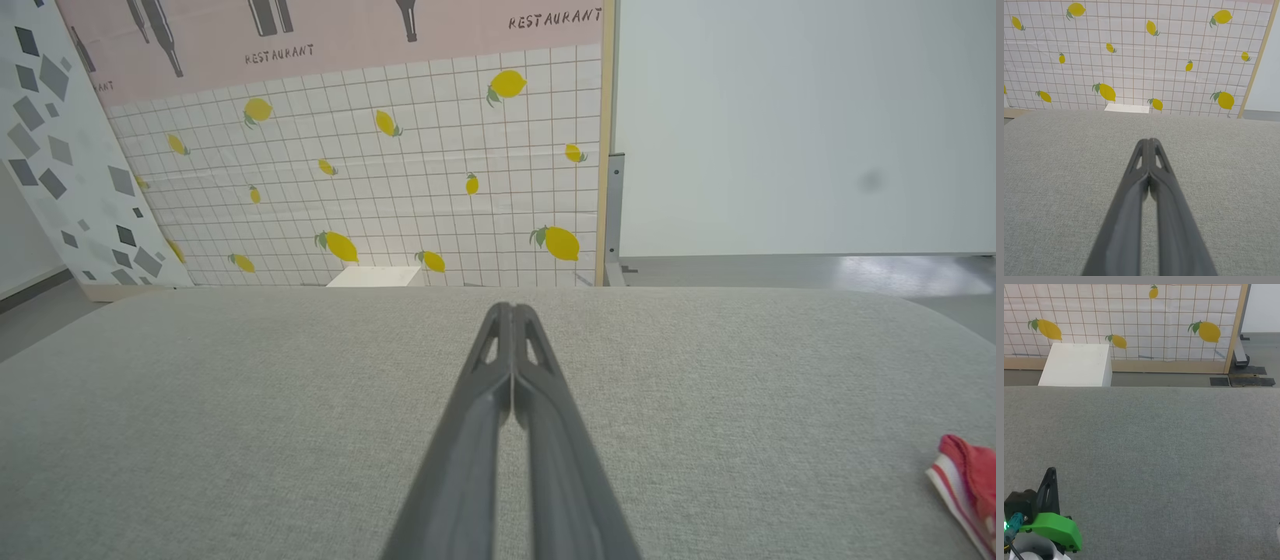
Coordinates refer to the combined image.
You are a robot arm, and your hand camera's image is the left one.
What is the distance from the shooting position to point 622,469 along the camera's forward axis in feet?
0.755

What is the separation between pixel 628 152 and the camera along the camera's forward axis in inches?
38.63

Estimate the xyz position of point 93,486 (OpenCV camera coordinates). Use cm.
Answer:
(-28.5, 14.7, 25.1)

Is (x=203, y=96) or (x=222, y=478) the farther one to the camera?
(x=203, y=96)

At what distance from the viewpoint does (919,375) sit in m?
0.279

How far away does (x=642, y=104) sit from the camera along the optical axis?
3.039ft

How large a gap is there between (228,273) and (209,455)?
112.1cm

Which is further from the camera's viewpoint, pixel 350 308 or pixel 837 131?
pixel 837 131

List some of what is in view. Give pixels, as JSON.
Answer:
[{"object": "garment", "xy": [966, 478]}]

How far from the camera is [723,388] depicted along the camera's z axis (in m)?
0.279

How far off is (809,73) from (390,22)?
936 millimetres

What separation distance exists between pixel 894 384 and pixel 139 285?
184.5cm

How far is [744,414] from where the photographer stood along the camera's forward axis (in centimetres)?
25.7

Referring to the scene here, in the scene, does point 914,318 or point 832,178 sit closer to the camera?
point 914,318

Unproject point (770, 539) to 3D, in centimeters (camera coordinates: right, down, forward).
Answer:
(13.9, 13.4, 19.0)

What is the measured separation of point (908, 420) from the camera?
0.243m

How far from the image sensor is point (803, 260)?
105.1cm

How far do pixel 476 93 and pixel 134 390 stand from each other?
29.35 inches
